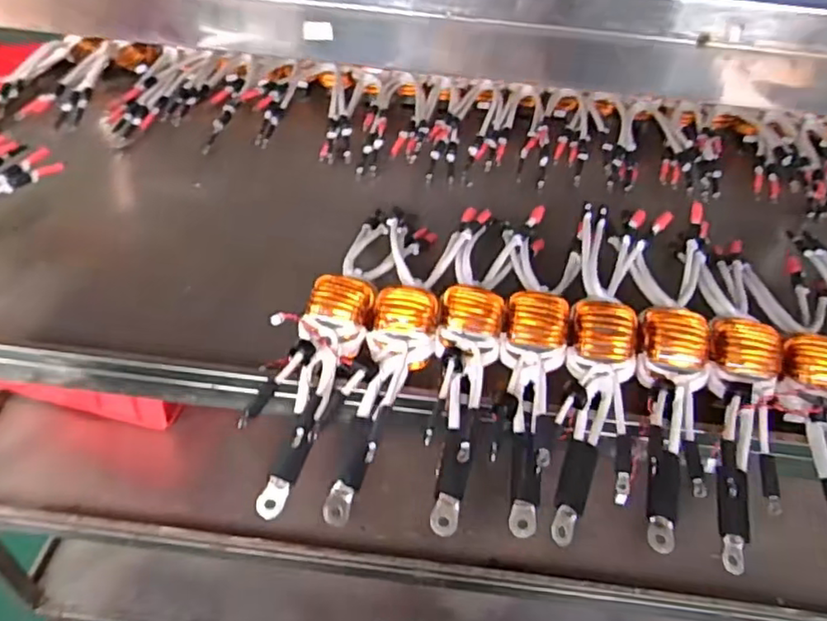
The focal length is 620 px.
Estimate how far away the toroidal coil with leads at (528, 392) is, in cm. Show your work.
Edge pixels: (542, 205), (515, 536)
Actual size ≈ 35.2 cm
Apparent size = √((542 - 515)² + (536 - 205)²) = 332 px
Distance = focal length × actual size / apparent size = 620 × 35.2 / 332 = 65.7 cm
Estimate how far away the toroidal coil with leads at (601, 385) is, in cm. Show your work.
Edge pixels: (591, 202), (567, 545)
Actual size ≈ 36.6 cm
Apparent size = √((591 - 567)² + (545 - 202)²) = 344 px
Distance = focal length × actual size / apparent size = 620 × 36.6 / 344 = 66.0 cm
